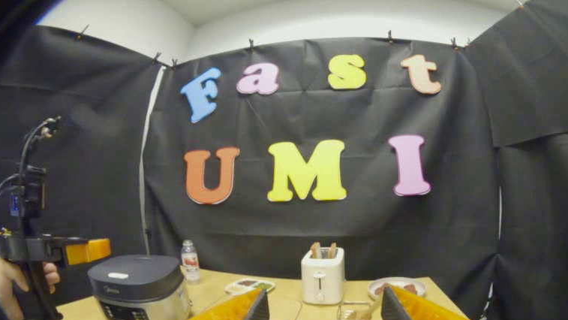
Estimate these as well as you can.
Input: Distance, the spot at pixel (438,259) to the spot at pixel (243,129), in cm? Just the number.
Output: 115.5
Input: Work out how far the spot at pixel (438,259) is from the camera's viewpoint. Answer in cm. Just the number.
Output: 79.9
Input: At what distance from the camera does the spot at pixel (171,194) appear, in cm? Just the number.
Output: 119.1
Input: From the viewpoint of this shot, is the spot at pixel (180,151) under 81 centimeters away?
Output: no
Input: So is the spot at pixel (485,209) further from the camera than 40 centimeters, would you say?
Output: yes
